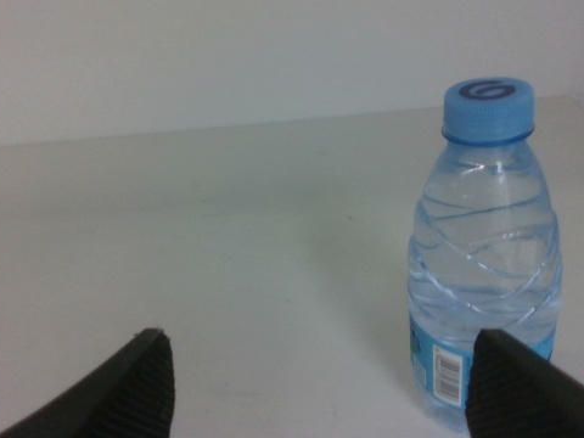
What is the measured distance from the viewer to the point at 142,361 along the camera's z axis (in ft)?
0.32

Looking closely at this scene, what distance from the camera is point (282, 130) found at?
1.993 feet

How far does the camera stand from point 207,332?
13.88 inches

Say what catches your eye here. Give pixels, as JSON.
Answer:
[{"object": "water bottle", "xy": [488, 248]}]

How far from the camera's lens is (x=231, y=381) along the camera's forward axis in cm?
31.6

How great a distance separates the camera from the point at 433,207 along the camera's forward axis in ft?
0.69

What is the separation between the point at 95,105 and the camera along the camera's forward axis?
64.6 centimetres

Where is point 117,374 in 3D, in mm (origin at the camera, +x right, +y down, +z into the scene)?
(-29, 26, 92)

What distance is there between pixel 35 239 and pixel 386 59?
1.272ft

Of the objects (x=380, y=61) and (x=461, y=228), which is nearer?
(x=461, y=228)

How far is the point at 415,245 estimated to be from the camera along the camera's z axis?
0.740 ft

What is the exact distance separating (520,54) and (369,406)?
0.44 m

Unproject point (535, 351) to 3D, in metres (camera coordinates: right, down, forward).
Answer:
(0.100, 0.054, 0.228)

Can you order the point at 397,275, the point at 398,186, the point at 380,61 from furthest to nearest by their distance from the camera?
1. the point at 380,61
2. the point at 398,186
3. the point at 397,275

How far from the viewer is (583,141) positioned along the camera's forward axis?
50.0 centimetres

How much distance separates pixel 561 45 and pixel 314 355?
44.2 centimetres

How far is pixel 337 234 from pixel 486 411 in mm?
319

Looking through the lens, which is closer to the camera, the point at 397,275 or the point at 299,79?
the point at 397,275
